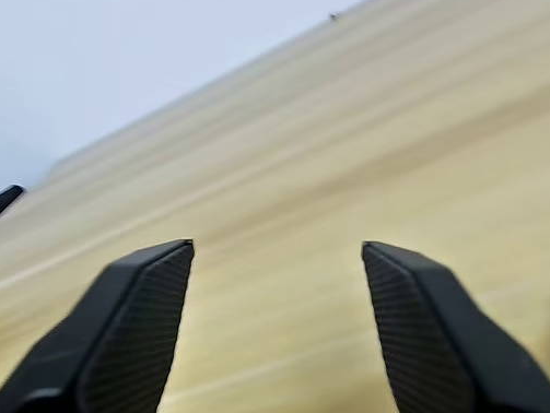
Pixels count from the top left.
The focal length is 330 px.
Camera distance of the surface at 15,80 (inches)? A rough figure will do. Answer in JSON.
Answer: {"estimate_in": 25}
Camera distance of the surface at 227,196 (inches)? A rough figure will do. Answer in JSON.
Answer: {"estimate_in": 12}
Camera distance of the surface at 221,134 (inches)? A rough figure will do. Answer in JSON.
Answer: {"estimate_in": 18}
Camera distance of the surface at 1,45 (inches)? A rough figure will do. Answer in JSON.
Answer: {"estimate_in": 23}
Camera distance of the surface at 104,404 (inches)? A rough figure will do. Answer in JSON.
Answer: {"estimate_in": 2}
Camera distance of the surface at 101,134 (inches)? A rough figure will do. Answer in JSON.
Answer: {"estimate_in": 28}
